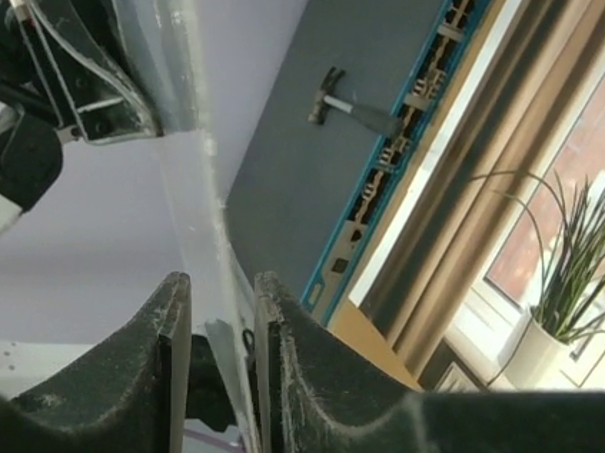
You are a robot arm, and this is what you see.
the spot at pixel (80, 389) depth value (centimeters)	7.4
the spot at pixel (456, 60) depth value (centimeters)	58.6
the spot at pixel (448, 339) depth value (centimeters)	51.3
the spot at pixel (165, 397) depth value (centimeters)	9.5
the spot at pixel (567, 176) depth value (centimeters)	45.2
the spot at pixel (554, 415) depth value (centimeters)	3.5
